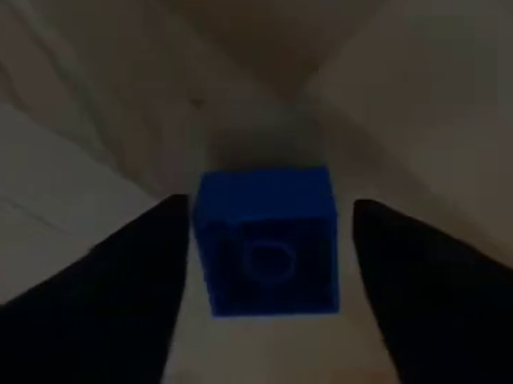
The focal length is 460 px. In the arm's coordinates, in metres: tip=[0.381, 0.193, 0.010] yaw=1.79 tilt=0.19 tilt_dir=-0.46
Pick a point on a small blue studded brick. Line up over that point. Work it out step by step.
Small blue studded brick: pixel (263, 247)
Spot straight below the gripper: (276, 211)
Error right in the image ≈ -0.003 m
Error up in the image ≈ -0.005 m
Image right, in the arm's axes = (cos(yaw), sin(yaw)) = (cos(1.79), sin(1.79)) = (-0.217, 0.976)
Image up, in the arm's axes = (-sin(yaw), cos(yaw)) = (-0.976, -0.217)
Move = error right × image right + error up × image up = -0.003 × (-0.217, 0.976) + (-0.005) × (-0.976, -0.217) = (0.006, -0.002) m
Goal = tip + move = (0.381, 0.193) + (0.006, -0.002) = (0.387, 0.191) m
Length of the move = √(0.006² + (-0.002)²) = 0.006 m
Lined up before moving (within 0.02 m)? 0.006 < 0.02, so yes
